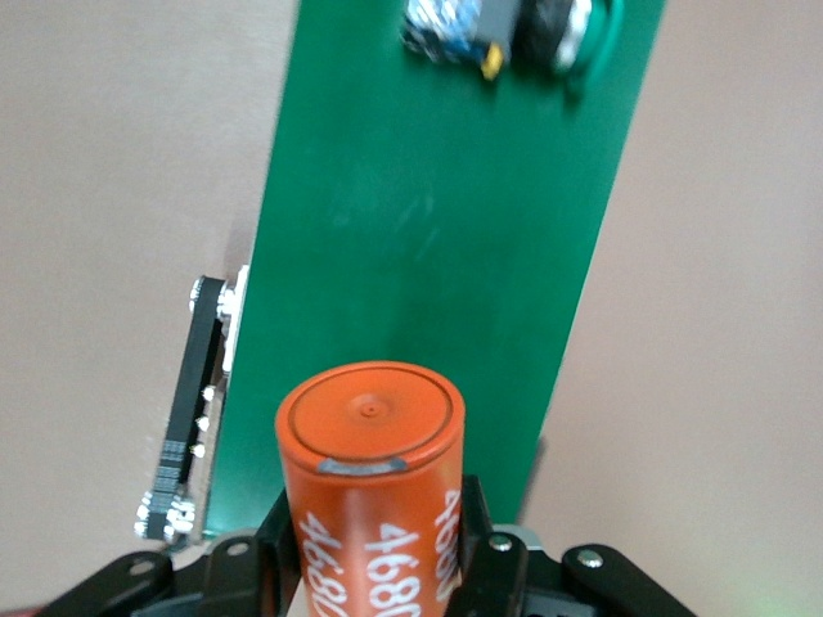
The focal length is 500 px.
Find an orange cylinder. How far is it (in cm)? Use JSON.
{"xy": [369, 433], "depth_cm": 11.7}
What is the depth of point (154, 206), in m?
0.262
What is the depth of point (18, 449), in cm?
27.5
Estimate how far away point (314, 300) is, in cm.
21.7
